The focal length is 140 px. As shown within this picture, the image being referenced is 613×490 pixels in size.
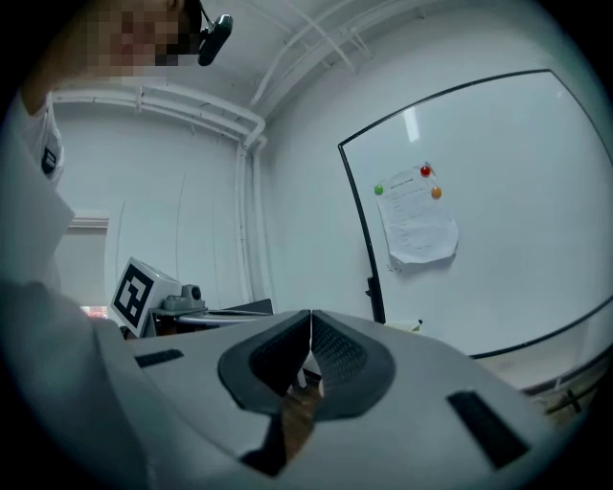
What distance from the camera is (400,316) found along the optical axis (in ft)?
1.30

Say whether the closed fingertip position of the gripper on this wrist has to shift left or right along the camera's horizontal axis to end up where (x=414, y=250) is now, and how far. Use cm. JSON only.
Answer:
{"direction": "right", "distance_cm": 32.8}

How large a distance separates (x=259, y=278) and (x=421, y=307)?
1367 millimetres

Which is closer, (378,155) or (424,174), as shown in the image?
(424,174)

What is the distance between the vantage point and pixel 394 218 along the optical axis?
1.411ft

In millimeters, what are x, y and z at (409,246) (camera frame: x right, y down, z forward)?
(311, 16, 392)

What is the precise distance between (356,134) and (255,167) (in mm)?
1445

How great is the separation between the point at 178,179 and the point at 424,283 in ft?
6.24

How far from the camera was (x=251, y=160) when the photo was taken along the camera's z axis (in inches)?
64.66

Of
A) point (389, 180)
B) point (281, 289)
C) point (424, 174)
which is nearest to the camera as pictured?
point (424, 174)

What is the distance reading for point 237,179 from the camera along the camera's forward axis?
1.45 metres

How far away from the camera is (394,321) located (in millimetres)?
412

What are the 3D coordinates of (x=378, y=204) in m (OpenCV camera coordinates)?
(0.247, -0.130, 0.469)

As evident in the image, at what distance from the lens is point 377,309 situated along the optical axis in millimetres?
458

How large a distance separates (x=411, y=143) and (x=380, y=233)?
340 millimetres

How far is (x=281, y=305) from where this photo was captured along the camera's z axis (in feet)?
4.64

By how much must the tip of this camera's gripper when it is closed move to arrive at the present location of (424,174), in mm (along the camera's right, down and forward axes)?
(373, -263, 251)

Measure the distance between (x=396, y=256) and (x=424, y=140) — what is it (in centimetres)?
41.1

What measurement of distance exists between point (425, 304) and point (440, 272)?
0.11 metres

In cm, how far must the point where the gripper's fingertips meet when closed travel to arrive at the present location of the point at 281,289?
144.3

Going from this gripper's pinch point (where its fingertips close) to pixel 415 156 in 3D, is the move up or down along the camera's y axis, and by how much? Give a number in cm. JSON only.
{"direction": "up", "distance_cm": 33.6}

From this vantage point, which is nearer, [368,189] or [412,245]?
[412,245]

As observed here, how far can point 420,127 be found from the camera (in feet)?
1.13

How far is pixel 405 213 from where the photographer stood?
404 millimetres

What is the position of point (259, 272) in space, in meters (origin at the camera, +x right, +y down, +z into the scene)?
(-0.505, 0.318, 1.421)

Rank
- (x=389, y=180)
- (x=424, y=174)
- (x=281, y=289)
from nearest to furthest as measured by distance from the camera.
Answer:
1. (x=424, y=174)
2. (x=389, y=180)
3. (x=281, y=289)

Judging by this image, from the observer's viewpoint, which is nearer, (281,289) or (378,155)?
(378,155)
